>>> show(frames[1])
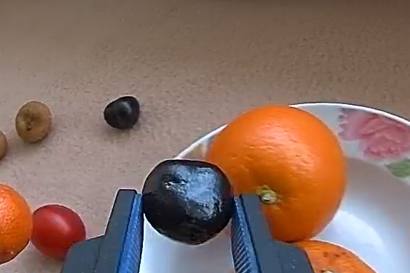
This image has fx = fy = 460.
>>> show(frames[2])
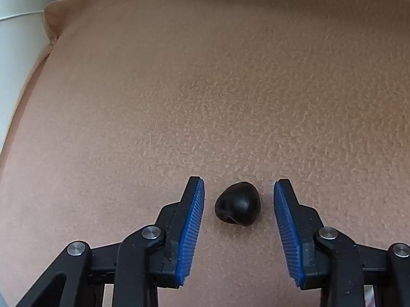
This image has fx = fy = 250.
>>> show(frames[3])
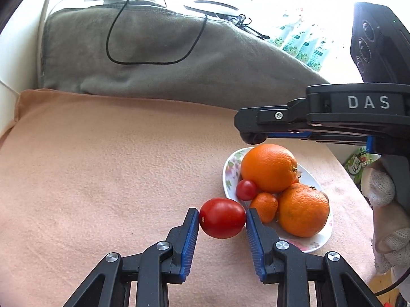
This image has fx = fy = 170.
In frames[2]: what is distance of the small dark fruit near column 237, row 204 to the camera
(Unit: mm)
roughly 122 mm

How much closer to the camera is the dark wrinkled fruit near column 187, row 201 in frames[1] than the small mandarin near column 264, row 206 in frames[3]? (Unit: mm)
71 mm

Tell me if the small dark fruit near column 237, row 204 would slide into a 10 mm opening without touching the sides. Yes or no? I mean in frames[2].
no

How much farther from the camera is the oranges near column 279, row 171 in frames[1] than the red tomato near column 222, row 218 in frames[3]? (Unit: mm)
56 mm

